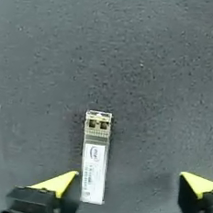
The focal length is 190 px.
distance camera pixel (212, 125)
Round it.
11 centimeters.

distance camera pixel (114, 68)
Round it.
11 centimeters.

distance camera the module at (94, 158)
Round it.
10 centimeters.

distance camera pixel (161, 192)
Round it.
11 centimeters.

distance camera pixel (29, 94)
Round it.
12 centimeters.

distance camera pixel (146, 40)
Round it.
11 centimeters.

